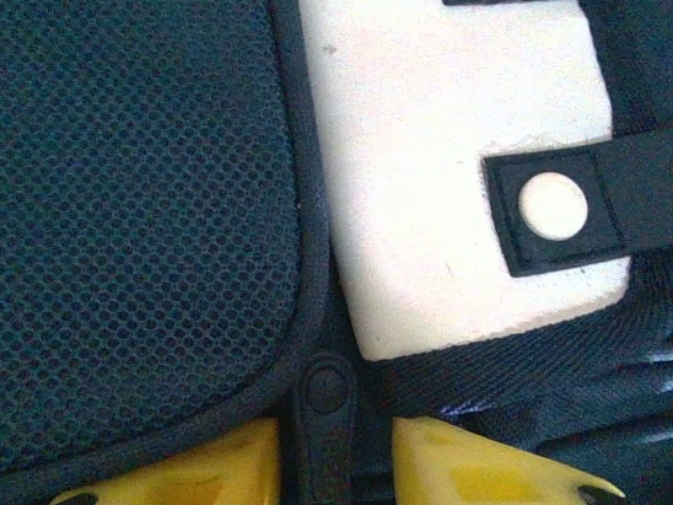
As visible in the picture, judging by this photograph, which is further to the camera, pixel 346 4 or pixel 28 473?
pixel 346 4

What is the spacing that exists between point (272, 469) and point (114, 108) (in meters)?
0.067

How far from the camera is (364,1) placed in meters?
0.087

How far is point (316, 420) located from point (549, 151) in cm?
6.4

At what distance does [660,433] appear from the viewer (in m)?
0.106

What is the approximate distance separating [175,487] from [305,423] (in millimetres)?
23

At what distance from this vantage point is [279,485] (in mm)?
90

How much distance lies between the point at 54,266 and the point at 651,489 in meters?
0.130

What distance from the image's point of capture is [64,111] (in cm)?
7.7

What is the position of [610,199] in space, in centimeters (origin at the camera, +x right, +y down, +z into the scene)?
(5.0, -1.0, 8.8)

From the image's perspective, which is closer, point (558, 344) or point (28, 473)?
point (28, 473)

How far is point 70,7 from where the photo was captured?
79mm

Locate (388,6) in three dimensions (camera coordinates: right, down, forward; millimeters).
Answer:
(10, -45, 89)

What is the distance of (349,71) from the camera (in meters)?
0.083

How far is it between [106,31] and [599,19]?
3.78 inches

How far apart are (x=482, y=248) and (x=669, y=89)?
5.3cm

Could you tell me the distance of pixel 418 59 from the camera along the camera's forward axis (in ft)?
0.286

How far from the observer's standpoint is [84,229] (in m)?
0.071

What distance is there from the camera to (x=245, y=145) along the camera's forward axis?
77 millimetres

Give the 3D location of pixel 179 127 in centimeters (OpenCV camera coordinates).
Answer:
(-2.5, -2.0, 7.6)
